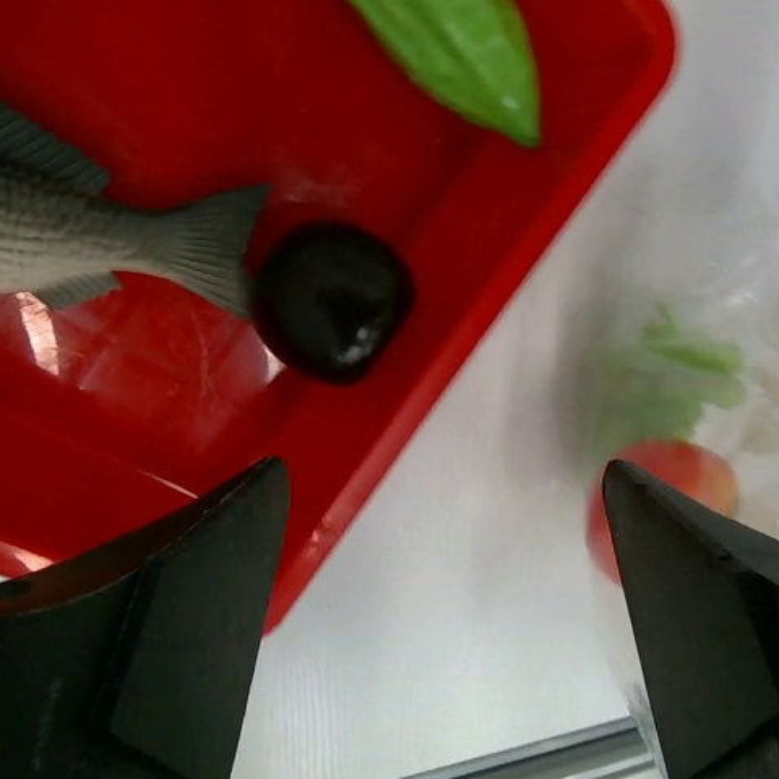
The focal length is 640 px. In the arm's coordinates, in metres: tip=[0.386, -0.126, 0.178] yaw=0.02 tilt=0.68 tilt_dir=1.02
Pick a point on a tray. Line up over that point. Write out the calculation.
Tray: at (90, 414)
Going straight down, the gripper lands at: (339, 366)
Offset right in the image: about -0.095 m
Offset up in the image: about -0.026 m
Image right, in the arm's axes = (cos(yaw), sin(yaw)) = (cos(0.02), sin(0.02)) = (1.000, 0.020)
Image up, in the arm's axes = (-sin(yaw), cos(yaw)) = (-0.020, 1.000)
Move = offset right * image right + offset up * image up = -0.095 * (1.000, 0.020) + (-0.026) * (-0.020, 1.000) = (-0.094, -0.028) m
Target = tip + move = (0.386, -0.126) + (-0.094, -0.028) = (0.292, -0.154) m
Length of the move = sqrt((-0.094)^2 + (-0.028)^2) = 0.098 m
Already lined up (within 0.02 m)? 0.098 >= 0.02, so no
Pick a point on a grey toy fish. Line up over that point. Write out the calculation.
Grey toy fish: at (25, 223)
Going straight down, the gripper lands at: (339, 366)
Offset right in the image: about -0.099 m
Offset up in the image: about 0.053 m
Image right, in the arm's axes = (cos(yaw), sin(yaw)) = (cos(0.02), sin(0.02)) = (1.000, 0.020)
Image up, in the arm's axes = (-sin(yaw), cos(yaw)) = (-0.020, 1.000)
Move = offset right * image right + offset up * image up = -0.099 * (1.000, 0.020) + 0.053 * (-0.020, 1.000) = (-0.100, 0.051) m
Target = tip + move = (0.386, -0.126) + (-0.100, 0.051) = (0.286, -0.075) m
Length of the move = sqrt((-0.100)^2 + 0.051^2) = 0.112 m
Already lined up (within 0.02 m)? 0.112 >= 0.02, so no
